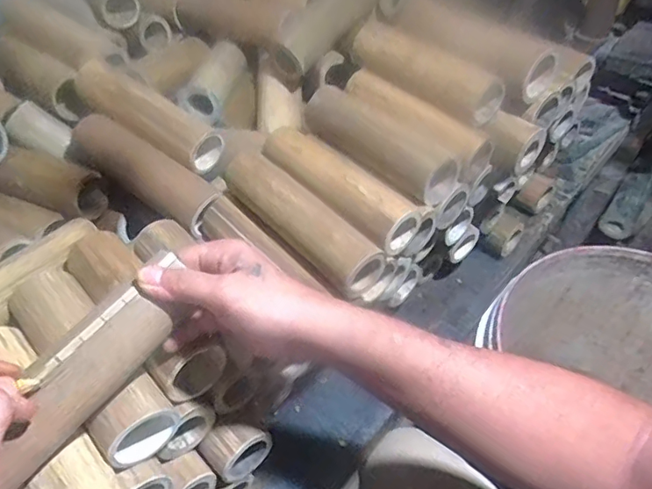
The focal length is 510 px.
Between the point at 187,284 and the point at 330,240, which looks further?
the point at 330,240

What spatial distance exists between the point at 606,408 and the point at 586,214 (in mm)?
995

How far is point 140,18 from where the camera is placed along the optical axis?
0.694 meters

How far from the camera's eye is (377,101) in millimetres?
551

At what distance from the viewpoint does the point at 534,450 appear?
330 mm

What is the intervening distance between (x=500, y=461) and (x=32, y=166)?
51.2cm

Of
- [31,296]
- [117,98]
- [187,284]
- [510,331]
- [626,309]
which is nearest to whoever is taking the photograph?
[187,284]

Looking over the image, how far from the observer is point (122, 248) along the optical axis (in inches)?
18.67

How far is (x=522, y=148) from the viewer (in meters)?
0.521

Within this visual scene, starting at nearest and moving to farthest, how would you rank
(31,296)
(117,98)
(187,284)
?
(187,284), (31,296), (117,98)

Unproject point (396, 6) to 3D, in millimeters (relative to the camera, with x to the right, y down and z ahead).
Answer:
(77, -261, 558)

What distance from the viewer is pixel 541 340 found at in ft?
3.024

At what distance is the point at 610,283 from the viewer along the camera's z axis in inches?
31.18

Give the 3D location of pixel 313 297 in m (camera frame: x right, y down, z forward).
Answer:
(-0.008, 0.036, 0.352)

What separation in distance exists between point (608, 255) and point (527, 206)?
0.137m

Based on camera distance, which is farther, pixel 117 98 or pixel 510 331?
pixel 510 331

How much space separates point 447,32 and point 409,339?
1.049 ft

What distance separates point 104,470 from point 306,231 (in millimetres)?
233

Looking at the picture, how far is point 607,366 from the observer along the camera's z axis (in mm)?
912

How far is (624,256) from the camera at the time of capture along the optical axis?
750 millimetres

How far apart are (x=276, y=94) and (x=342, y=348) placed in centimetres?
39.7

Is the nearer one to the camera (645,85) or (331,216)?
(331,216)

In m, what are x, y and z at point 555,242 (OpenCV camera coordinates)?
(0.570, -0.004, 1.268)
